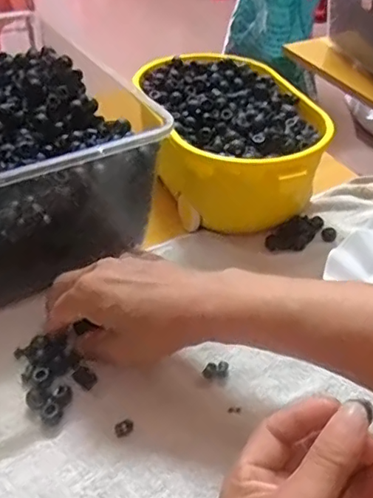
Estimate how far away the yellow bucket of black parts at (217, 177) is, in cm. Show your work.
Edges: (136, 72), (304, 207)
True span ≈ 23.0 cm
Span in the image = √((304 − 136)² + (207 − 72)²) = 216 px
Focal length ≈ 560 px
Distance from the camera = focal length × true span ÷ span in the image = 560 × 23.0 ÷ 216 = 59.6 cm
